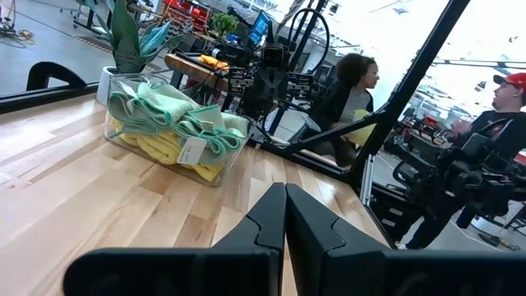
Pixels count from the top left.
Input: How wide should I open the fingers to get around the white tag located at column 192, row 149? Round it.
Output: about 3 centimetres
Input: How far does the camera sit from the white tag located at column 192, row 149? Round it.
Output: about 43 centimetres
